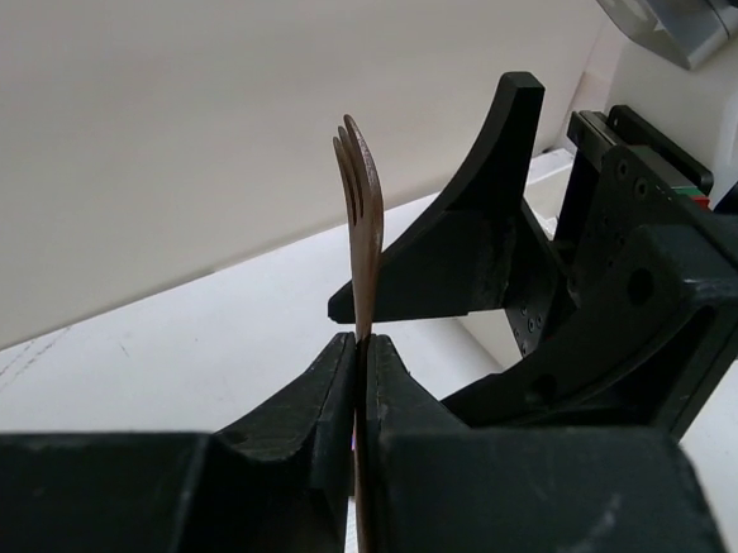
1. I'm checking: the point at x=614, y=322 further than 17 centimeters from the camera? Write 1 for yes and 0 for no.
0
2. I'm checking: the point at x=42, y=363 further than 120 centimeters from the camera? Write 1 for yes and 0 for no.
0
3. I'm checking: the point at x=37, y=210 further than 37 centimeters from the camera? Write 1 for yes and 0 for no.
1
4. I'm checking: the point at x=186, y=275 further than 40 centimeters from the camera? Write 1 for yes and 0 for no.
1
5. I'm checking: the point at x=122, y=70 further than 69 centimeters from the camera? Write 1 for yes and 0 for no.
0
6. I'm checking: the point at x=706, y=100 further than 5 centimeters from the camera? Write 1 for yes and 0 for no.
1
